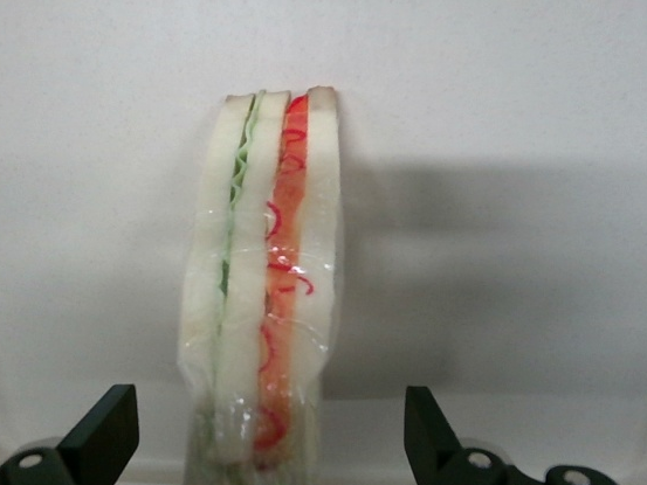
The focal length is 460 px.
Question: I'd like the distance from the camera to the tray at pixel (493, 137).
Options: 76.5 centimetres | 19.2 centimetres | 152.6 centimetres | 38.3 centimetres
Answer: 19.2 centimetres

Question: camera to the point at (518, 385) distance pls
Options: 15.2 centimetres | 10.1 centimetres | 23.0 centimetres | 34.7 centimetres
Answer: 23.0 centimetres

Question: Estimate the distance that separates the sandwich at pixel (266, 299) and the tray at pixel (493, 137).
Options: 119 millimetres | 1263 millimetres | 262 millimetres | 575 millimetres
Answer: 119 millimetres

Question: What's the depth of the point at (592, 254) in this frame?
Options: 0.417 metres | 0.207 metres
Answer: 0.207 metres

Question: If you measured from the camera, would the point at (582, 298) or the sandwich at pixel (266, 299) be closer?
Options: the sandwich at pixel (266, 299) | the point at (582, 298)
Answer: the sandwich at pixel (266, 299)

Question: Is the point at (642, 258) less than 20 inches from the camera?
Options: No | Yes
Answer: Yes

